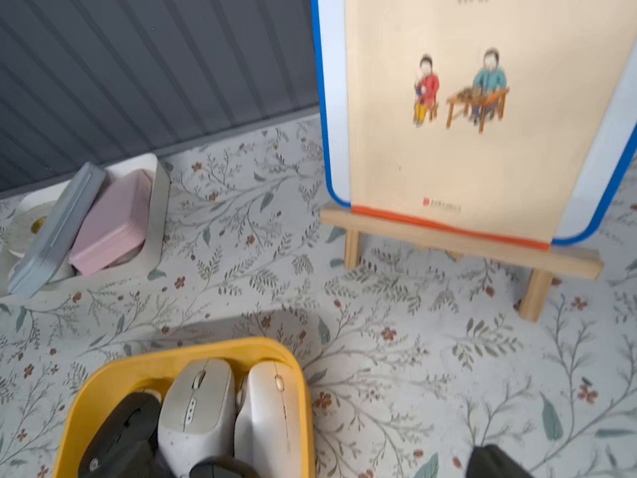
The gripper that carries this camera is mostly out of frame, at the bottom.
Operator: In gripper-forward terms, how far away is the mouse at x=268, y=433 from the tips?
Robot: ~13.8cm
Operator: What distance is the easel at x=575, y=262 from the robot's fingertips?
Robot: ~24.6cm
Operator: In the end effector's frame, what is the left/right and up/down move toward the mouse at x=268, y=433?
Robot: 3.9cm left, 15.9cm down
